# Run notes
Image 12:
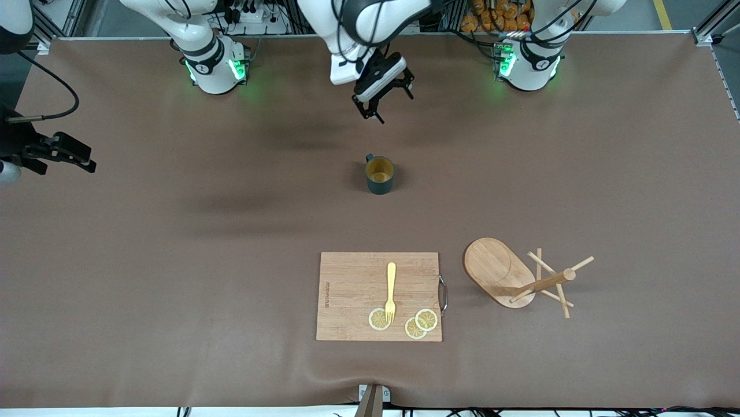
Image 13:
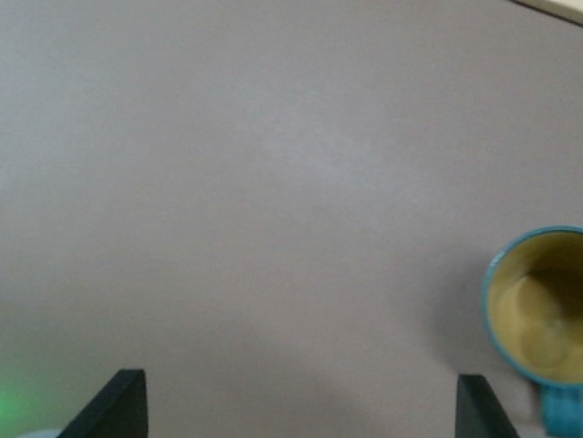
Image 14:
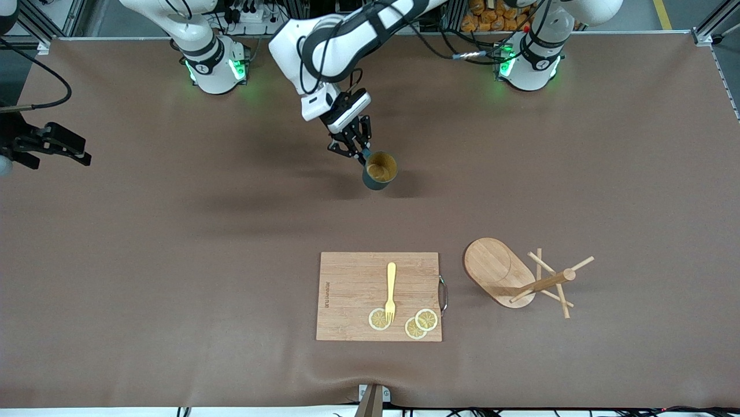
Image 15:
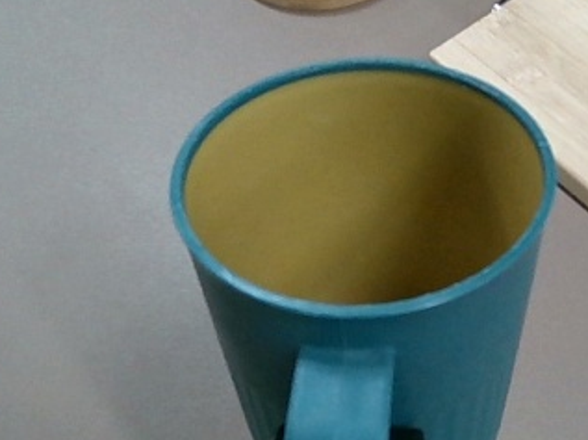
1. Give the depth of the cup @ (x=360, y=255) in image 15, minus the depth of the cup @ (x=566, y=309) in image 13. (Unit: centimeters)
-12.6cm
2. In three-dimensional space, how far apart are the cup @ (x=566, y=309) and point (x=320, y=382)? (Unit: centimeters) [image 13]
roughly 18.3cm
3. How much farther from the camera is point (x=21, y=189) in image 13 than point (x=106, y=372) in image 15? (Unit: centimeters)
21.8cm
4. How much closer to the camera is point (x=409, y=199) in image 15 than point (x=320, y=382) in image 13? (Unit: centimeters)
19.5cm
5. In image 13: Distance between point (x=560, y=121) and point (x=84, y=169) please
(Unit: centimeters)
roughly 45.6cm
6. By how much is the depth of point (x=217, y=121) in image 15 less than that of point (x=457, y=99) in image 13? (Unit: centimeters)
25.4cm
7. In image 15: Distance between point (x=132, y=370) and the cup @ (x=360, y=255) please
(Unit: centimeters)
roughly 19.6cm
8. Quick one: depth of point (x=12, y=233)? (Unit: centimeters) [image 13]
roughly 57.7cm
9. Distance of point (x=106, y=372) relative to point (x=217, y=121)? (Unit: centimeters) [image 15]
roughly 24.3cm
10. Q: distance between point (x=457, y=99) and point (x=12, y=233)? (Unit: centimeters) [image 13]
roughly 46.9cm
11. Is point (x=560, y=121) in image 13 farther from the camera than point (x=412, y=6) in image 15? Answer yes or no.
no
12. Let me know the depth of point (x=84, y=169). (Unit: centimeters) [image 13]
roughly 56.3cm
